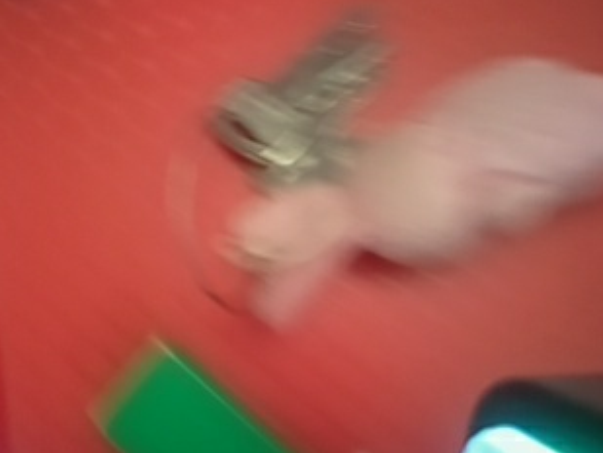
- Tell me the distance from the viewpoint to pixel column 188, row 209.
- 19.0 centimeters from the camera.
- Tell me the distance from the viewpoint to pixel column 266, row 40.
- 19.7 centimeters from the camera.
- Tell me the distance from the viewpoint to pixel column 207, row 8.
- 19.8 centimeters from the camera.
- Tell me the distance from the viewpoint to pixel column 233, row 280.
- 18.8 centimeters from the camera.
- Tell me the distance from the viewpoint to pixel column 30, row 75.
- 19.2 centimeters from the camera.
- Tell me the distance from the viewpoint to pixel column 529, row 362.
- 18.9 centimeters from the camera.
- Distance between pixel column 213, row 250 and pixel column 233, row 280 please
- It comes to 1.0 centimeters.
